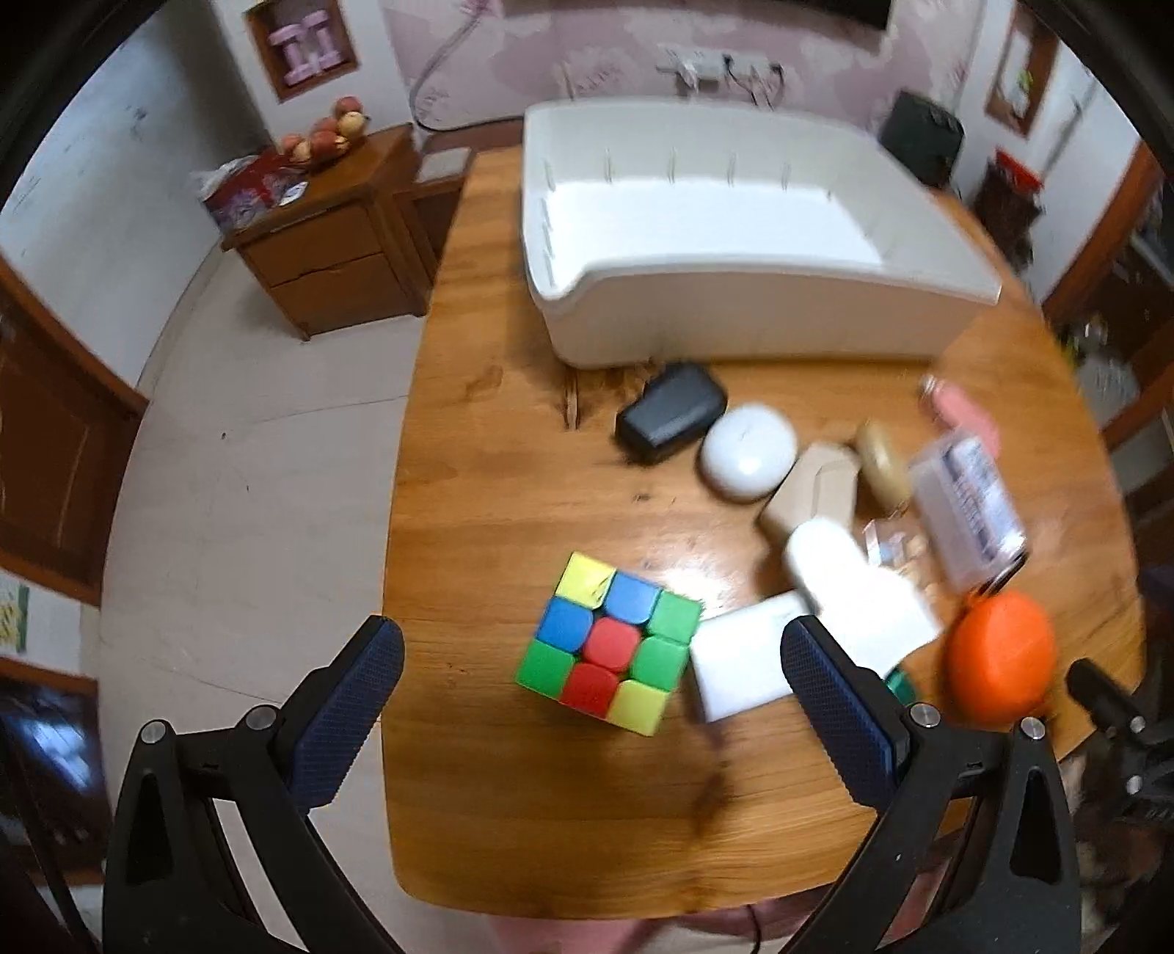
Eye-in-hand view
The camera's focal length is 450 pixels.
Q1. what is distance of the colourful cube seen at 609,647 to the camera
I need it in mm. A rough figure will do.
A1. 152

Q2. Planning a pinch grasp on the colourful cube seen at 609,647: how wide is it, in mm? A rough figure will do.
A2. 54

